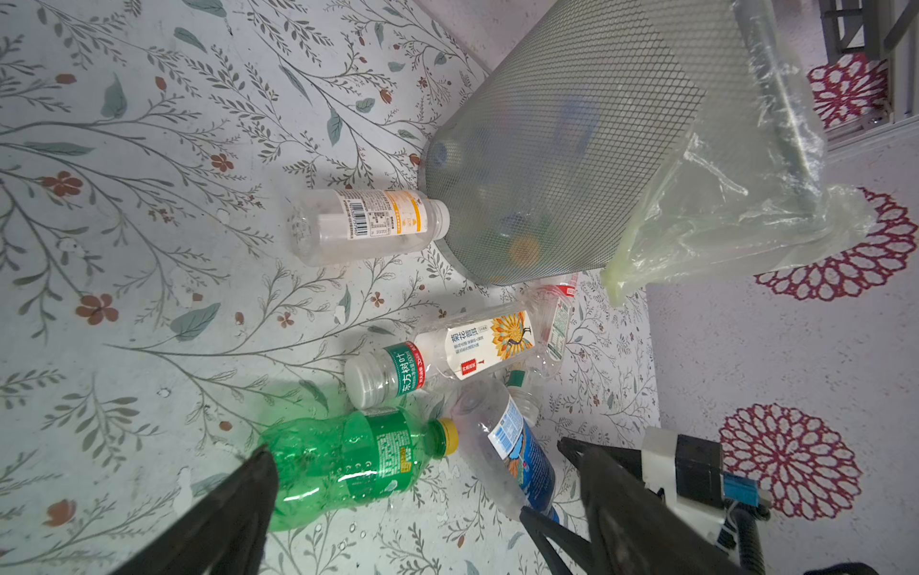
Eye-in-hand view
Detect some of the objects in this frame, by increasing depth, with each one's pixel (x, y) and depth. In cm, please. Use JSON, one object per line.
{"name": "clear plastic bag", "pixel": [745, 192], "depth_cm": 17.8}
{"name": "mesh trash bin", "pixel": [680, 134], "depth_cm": 18.3}
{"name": "green plastic bottle", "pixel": [355, 459], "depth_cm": 22.0}
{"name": "clear plastic bottle", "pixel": [329, 226], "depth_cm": 24.2}
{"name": "clear plastic bottle", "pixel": [461, 347], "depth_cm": 29.2}
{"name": "clear plastic bottle", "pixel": [499, 447], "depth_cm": 29.2}
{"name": "clear plastic bottle", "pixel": [526, 385], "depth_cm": 37.0}
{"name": "clear plastic bottle", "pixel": [553, 300], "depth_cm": 40.8}

